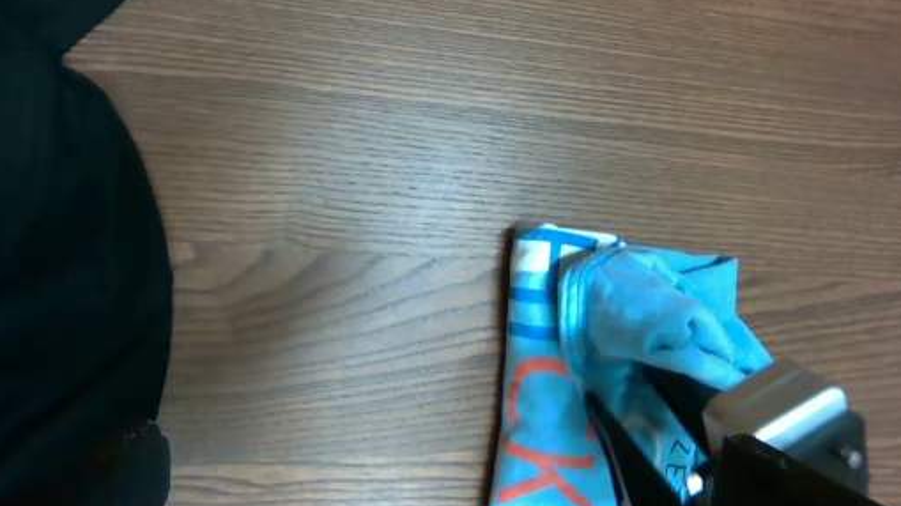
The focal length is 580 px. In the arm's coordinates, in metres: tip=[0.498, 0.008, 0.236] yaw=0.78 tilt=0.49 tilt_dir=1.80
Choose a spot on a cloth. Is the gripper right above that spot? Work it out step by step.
Cloth: at (618, 305)
Spot straight below the gripper: (332, 291)
Error right in the picture ~ 0.145 m
Error up in the picture ~ -0.003 m
Picture right, in the arm's axes = (cos(yaw), sin(yaw)) = (cos(0.78), sin(0.78)) = (0.711, 0.703)
Picture up, in the arm's axes = (-sin(yaw), cos(yaw)) = (-0.703, 0.711)
Move = error right * picture right + error up * picture up = 0.145 * (0.711, 0.703) + (-0.003) * (-0.703, 0.711) = (0.105, 0.100) m
Target = tip + move = (0.498, 0.008) + (0.105, 0.100) = (0.603, 0.108) m
Length of the move = sqrt(0.105**2 + 0.100**2) = 0.145 m
Lined up (within 0.02 m)? 0.145 >= 0.02, so no
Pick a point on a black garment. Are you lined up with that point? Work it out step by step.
Black garment: at (25, 276)
Spot straight below the gripper: (332, 291)
Error right in the picture ~ -0.149 m
Error up in the picture ~ 0.011 m
Picture right, in the arm's axes = (cos(yaw), sin(yaw)) = (cos(0.78), sin(0.78)) = (0.711, 0.703)
Picture up, in the arm's axes = (-sin(yaw), cos(yaw)) = (-0.703, 0.711)
Move = error right * picture right + error up * picture up = -0.149 * (0.711, 0.703) + 0.011 * (-0.703, 0.711) = (-0.114, -0.097) m
Target = tip + move = (0.498, 0.008) + (-0.114, -0.097) = (0.384, -0.089) m
Length of the move = sqrt((-0.114)**2 + (-0.097)**2) = 0.150 m
Lined up (within 0.02 m)? 0.150 >= 0.02, so no
